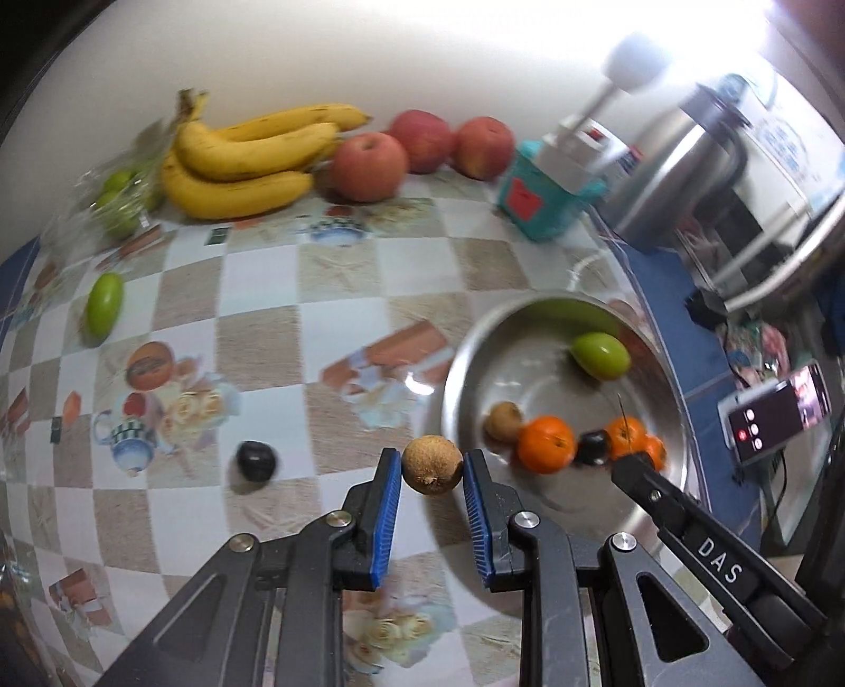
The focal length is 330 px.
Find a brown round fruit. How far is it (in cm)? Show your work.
Location: (432, 464)
Endpoints: (432, 435), (432, 495)
Size in pixels = 495 − 435 = 60 px
Physical size ≈ 2.4 cm
Distance = focal length × physical size / size in pixels = 330 × 2.4 / 60 = 13.2 cm
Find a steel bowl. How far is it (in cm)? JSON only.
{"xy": [534, 317], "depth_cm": 24.5}
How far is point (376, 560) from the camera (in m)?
0.07
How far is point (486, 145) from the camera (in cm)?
28.9
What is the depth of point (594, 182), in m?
0.24
